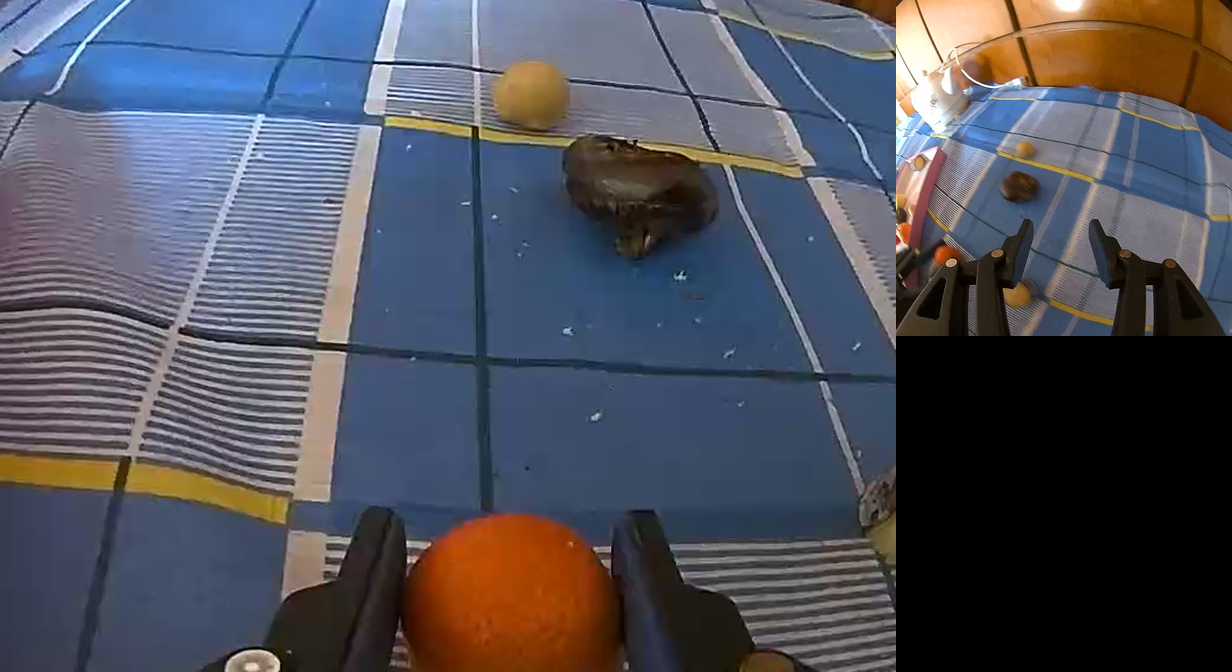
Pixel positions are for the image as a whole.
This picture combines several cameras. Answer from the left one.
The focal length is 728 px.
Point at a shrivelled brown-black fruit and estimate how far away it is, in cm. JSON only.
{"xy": [638, 193], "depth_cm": 19.9}
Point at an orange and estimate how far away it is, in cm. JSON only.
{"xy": [509, 625], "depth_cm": 9.6}
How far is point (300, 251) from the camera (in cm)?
19.8
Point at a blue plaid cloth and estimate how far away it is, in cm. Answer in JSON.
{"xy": [606, 333], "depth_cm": 19.4}
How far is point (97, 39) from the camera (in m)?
0.266
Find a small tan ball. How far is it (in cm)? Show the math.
Location: (532, 96)
Opposite edges: (492, 96), (568, 96)
Size in pixels = 568 - 492 = 76 px
Actual size ~ 2.8 cm
Depth = focal length * actual size / size in pixels = 728 * 2.8 / 76 = 26.8 cm
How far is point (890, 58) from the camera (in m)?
0.385
